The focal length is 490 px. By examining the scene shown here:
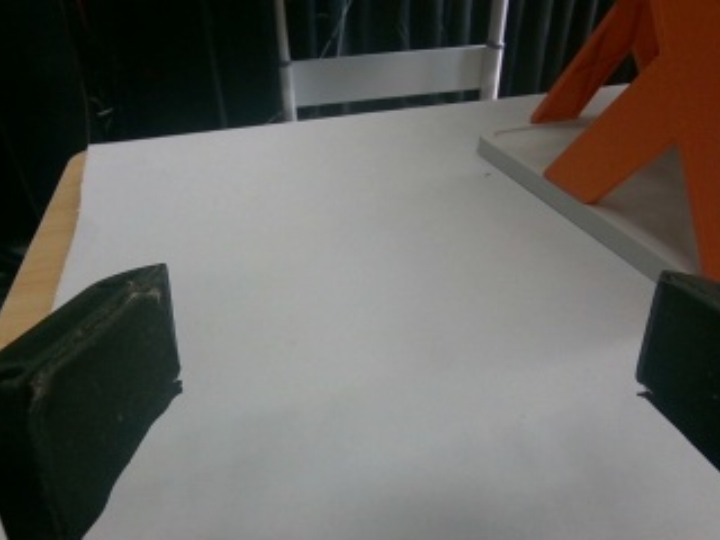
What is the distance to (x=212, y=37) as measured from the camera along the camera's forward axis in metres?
1.605

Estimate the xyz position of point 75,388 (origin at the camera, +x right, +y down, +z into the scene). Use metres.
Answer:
(-0.038, 0.016, 0.065)

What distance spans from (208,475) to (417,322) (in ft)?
0.306

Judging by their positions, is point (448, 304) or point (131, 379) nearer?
point (131, 379)

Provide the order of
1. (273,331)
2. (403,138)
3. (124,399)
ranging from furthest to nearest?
(403,138)
(273,331)
(124,399)

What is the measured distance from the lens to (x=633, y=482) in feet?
0.446

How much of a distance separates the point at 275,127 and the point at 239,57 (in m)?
1.483

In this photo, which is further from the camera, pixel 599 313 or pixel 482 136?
pixel 482 136

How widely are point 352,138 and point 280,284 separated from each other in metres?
0.181

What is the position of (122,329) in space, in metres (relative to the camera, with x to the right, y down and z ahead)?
(-0.037, 0.009, 0.076)

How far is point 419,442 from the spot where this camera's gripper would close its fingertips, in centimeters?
5.8

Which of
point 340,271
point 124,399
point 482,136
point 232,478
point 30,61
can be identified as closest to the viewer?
point 124,399

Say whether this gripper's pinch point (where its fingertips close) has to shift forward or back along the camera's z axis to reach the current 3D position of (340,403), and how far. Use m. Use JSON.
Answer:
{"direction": "forward", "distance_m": 0.049}

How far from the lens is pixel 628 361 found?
17.3 centimetres

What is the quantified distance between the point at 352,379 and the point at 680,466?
102 millimetres

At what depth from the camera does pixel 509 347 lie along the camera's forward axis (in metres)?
0.180

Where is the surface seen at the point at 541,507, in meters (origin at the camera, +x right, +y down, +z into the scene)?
(0.049, 0.064, 0.131)

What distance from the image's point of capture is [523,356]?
0.580ft

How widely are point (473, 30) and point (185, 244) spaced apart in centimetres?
240.4

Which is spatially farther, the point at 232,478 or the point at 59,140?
the point at 59,140

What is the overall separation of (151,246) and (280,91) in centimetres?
161.2

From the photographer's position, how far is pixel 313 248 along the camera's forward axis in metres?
0.240

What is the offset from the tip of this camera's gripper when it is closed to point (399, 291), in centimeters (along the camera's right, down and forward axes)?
(0.7, 0.2, 9.7)

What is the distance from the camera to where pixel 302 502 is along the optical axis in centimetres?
13.4

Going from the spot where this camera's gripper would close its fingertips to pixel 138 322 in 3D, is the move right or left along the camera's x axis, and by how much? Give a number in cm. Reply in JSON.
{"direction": "left", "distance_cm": 4.7}

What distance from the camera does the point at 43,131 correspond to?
1.236 m

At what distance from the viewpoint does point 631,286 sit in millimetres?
208
